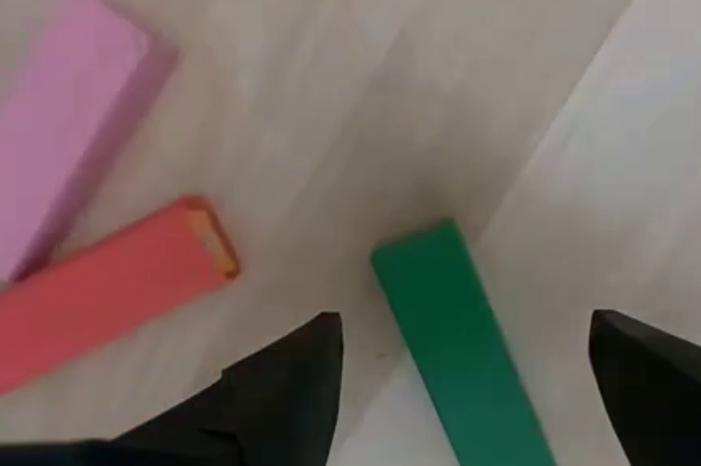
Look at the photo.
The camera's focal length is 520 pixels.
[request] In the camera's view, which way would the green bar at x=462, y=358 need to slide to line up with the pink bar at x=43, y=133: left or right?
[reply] left
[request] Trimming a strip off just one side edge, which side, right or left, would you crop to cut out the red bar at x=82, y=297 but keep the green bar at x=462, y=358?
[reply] left
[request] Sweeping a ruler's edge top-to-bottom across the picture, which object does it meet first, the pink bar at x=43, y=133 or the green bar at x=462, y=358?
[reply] the pink bar
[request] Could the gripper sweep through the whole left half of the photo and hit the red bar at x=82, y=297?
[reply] yes
